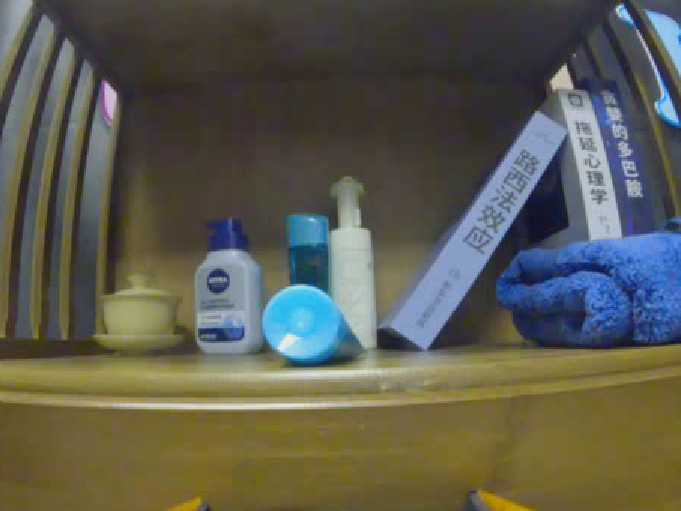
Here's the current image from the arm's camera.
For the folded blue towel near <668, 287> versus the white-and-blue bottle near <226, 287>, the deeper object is the white-and-blue bottle.
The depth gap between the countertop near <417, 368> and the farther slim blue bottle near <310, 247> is 29.7 cm.
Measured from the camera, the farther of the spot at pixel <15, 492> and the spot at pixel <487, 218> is the spot at pixel <487, 218>.
